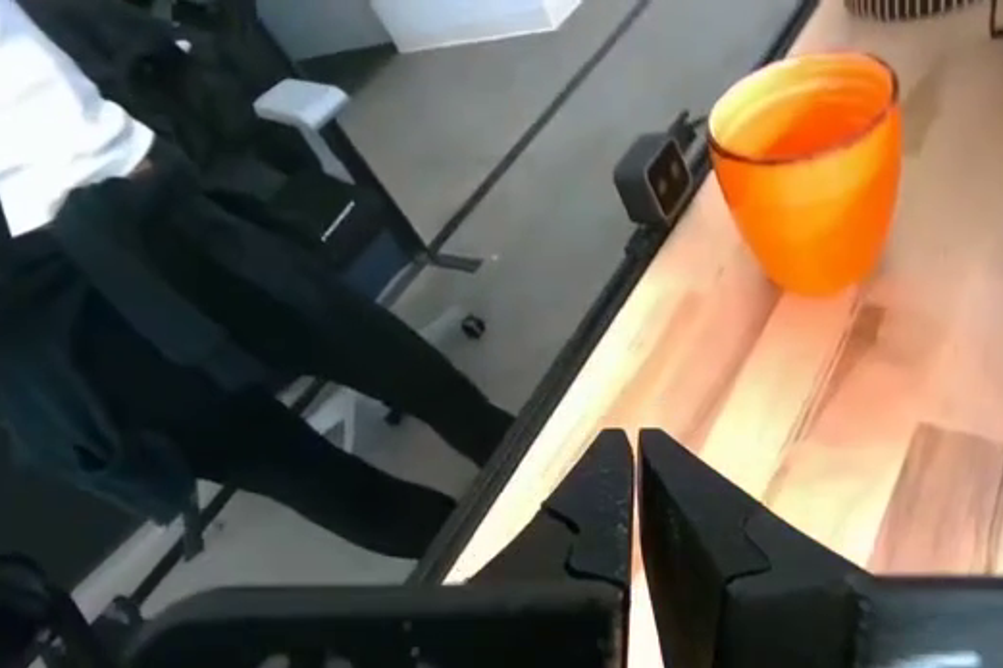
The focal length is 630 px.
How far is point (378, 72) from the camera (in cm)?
357.9
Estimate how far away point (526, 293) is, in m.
1.800
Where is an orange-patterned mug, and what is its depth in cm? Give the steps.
Location: (803, 124)
Edge pixels: (804, 56), (804, 293)
Apparent size = 293 - 56 = 237 px
Actual size ≈ 11.9 cm
Distance = focal length × actual size / apparent size = 630 × 11.9 / 237 = 31.6 cm
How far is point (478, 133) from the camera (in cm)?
257.6
